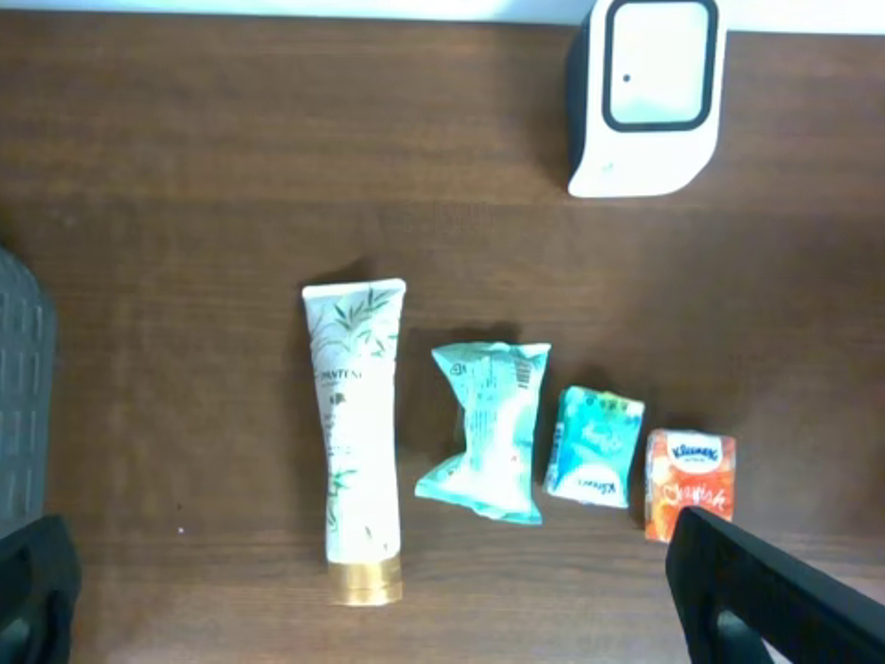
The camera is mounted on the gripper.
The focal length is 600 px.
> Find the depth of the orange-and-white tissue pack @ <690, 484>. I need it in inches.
Roughly 16.0 in.
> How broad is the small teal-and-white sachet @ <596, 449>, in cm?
I'd estimate 5.3 cm.
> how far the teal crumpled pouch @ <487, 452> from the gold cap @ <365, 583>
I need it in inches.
The distance is about 4.5 in.
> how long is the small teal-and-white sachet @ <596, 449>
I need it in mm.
Estimated 76 mm.
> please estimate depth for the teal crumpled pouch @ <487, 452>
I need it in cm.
It's roughly 38.4 cm from the lens.
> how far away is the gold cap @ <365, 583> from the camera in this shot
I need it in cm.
Around 37.8 cm.
